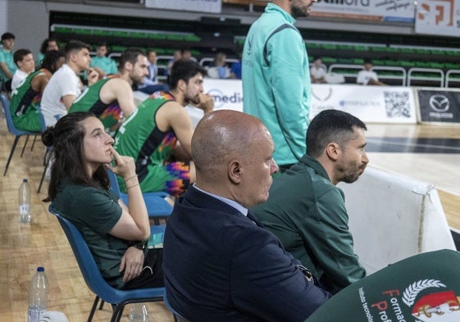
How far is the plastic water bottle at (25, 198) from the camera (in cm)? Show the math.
Edge pixels: (24, 178), (24, 223)
True size ≈ 38.6 cm
Apparent size = 223 − 178 = 45 px
Focal length ≈ 690 px
Depth = focal length × true size / apparent size = 690 × 38.6 / 45 = 591.9 cm
